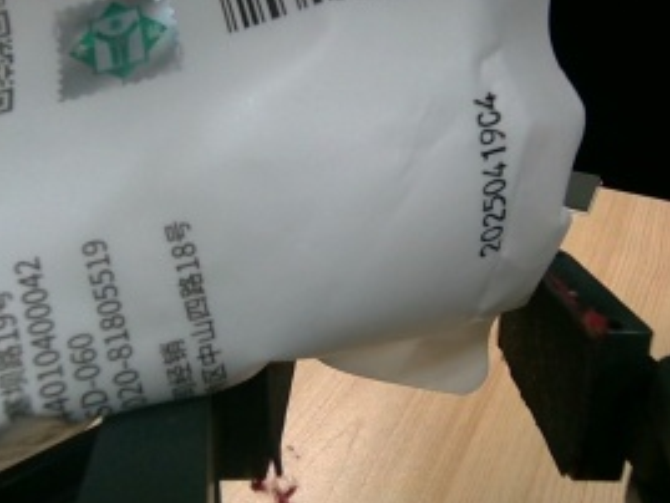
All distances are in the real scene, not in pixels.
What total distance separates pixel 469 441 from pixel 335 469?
5.1 centimetres

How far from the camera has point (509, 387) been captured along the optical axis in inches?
8.59

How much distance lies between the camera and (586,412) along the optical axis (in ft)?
0.23

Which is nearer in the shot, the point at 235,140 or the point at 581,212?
the point at 235,140

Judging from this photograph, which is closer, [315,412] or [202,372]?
[202,372]

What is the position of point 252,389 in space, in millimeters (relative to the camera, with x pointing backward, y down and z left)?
(-67, 17, 10)

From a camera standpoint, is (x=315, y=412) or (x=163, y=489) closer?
(x=163, y=489)

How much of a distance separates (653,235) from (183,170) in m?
0.31

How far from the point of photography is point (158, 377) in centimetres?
6.1

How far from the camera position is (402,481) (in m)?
0.19

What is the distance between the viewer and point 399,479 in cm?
19.0

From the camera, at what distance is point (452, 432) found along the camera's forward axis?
0.669 ft

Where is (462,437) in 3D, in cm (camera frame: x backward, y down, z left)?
(-20.2, 7.0, -4.8)

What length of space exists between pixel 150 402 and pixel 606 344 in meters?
0.06

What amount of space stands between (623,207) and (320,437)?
23.3 centimetres

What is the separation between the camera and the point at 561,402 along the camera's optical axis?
76mm

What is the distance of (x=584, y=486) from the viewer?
0.600 ft

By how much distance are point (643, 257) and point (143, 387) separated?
288 millimetres

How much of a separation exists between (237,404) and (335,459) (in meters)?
0.14

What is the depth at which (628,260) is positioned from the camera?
0.917ft

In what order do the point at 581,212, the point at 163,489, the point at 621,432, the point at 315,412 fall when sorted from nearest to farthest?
the point at 163,489 → the point at 621,432 → the point at 315,412 → the point at 581,212

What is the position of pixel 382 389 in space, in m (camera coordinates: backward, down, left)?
(-0.222, 0.057, -0.020)

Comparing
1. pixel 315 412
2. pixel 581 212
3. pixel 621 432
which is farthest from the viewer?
pixel 581 212
